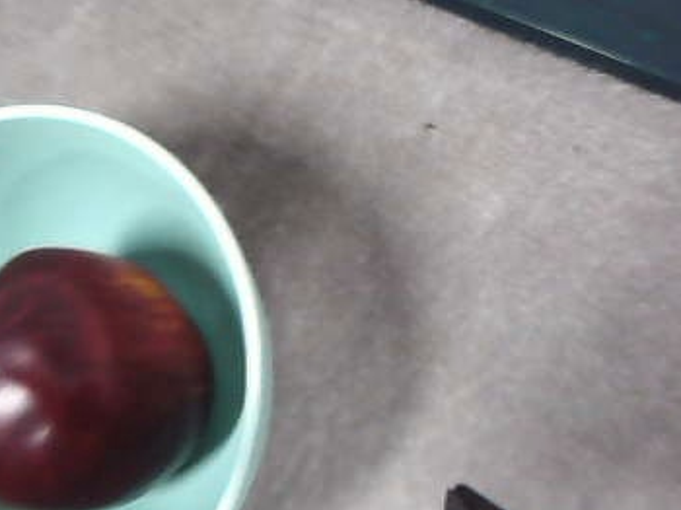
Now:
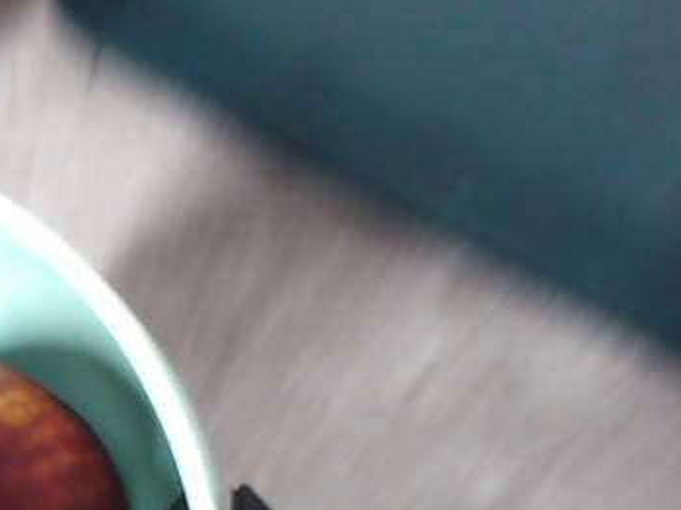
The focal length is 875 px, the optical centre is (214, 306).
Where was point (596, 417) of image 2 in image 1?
[603, 149]
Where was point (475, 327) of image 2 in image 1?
[494, 78]
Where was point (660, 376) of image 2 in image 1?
[663, 108]
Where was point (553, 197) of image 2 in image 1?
out of view
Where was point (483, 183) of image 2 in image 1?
out of view
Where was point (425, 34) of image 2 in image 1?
out of view
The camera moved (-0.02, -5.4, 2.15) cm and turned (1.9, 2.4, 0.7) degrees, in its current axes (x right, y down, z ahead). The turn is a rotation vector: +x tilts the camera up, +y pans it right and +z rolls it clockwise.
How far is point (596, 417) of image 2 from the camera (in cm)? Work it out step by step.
In image 1: (603, 149)
Lens distortion: small
Without the rotation = (603, 149) rotated by (-1.9, -2.4, -0.7) degrees = (556, 177)
Parallax in y = 177 - 417 = -240 px
Pixels from centre = 177 - 306 = -129 px
Depth = (focal length * move down - pixels from centre * move ahead) / parallax = (875 * (-5.4) - (-129) * 2.15) / (-240) = (-4725 - (-277.35)) / (-240) = -4447.65 / (-240) = 18.5 cm
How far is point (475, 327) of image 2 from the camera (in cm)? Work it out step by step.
In image 1: (494, 78)
Lens distortion: small
Without the rotation = (494, 78) rotated by (-1.9, -2.4, -0.7) degrees = (449, 108)
Parallax in y = 108 - 327 = -219 px
Pixels from centre = 108 - 306 = -198 px
Depth = (focal length * move down - pixels from centre * move ahead) / parallax = (875 * (-5.4) - (-198) * 2.15) / (-219) = (-4725 - (-425.7)) / (-219) = -4299.3 / (-219) = 19.6 cm
